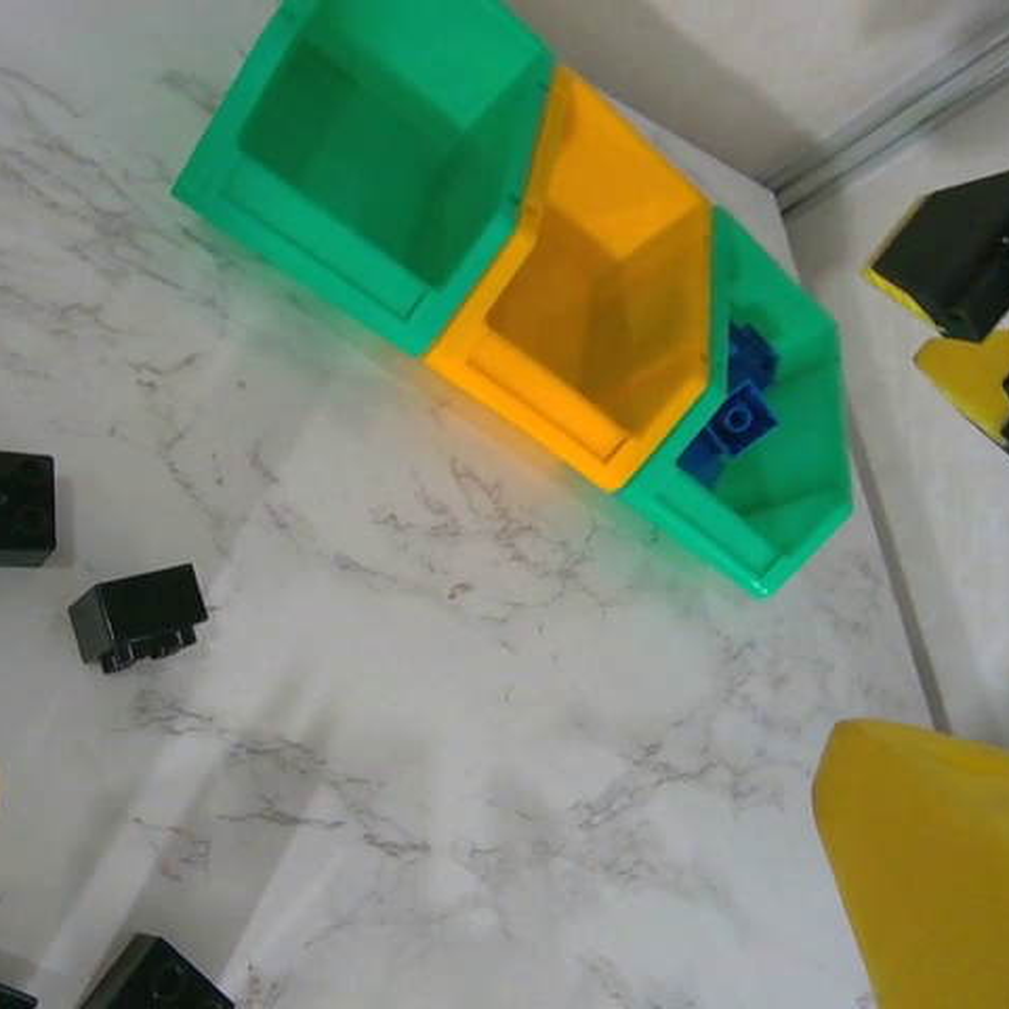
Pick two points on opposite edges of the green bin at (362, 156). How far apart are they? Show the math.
True size: about 11.8 cm
Edges: (256, 48), (515, 216)
Size in the image = sqrt((515 - 256)^2 + (216 - 48)^2) = 309 px
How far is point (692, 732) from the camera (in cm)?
41.8
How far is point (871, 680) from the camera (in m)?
0.54
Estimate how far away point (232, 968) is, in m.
0.26
